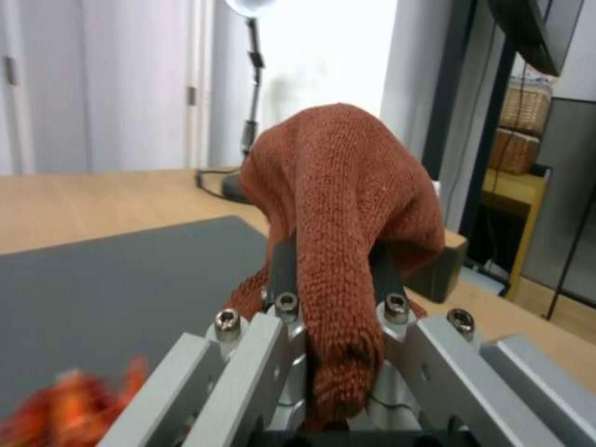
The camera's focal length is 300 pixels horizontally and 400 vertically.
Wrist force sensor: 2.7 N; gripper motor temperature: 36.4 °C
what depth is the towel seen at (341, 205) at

about 102 millimeters

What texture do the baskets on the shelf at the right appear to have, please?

A woven, wicker-like texture.

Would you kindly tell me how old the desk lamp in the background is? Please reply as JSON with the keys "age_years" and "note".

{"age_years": null, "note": "The lamp's age can't be told from the photo."}

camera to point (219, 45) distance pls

about 1047 millimeters

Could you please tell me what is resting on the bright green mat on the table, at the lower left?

The mat is dark grey; a blurry orange-red object.

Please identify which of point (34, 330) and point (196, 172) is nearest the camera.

point (34, 330)

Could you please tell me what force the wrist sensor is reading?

The wrist force sensor is reading 2.7 N.

